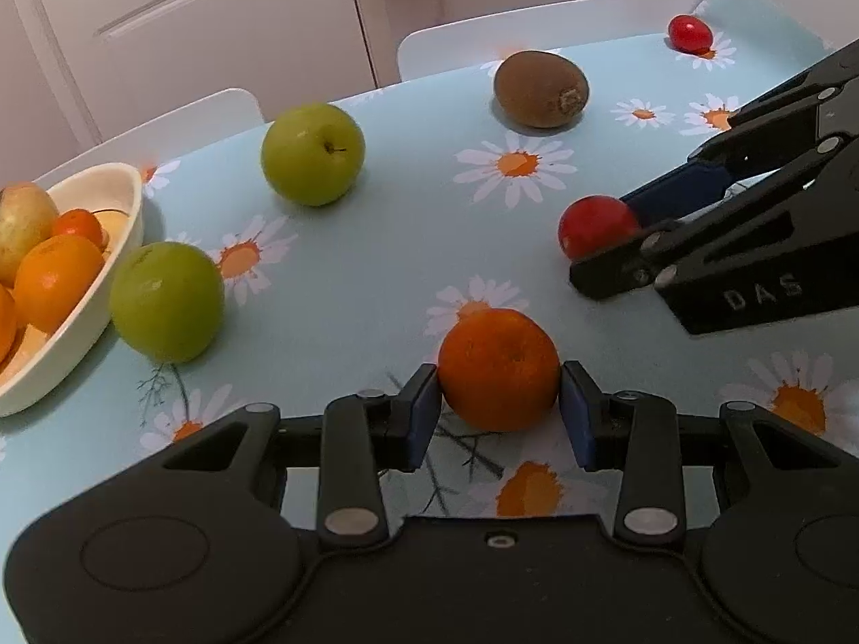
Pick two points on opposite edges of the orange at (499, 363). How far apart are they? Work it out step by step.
Real size ≈ 3.7 cm
Edge pixels: (485, 431), (511, 308)
Size in the image = √((511 − 485)² + (431 − 308)²) = 126 px
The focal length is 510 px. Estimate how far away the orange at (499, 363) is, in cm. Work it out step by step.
Distance = focal length × real size / size in the image = 510 × 3.7 / 126 = 15.0 cm
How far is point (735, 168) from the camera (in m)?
0.175
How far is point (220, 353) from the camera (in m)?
0.192
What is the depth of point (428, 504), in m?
0.145
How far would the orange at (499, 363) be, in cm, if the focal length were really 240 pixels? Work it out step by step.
Distance = focal length × real size / size in the image = 240 × 3.7 / 126 = 7.0 cm
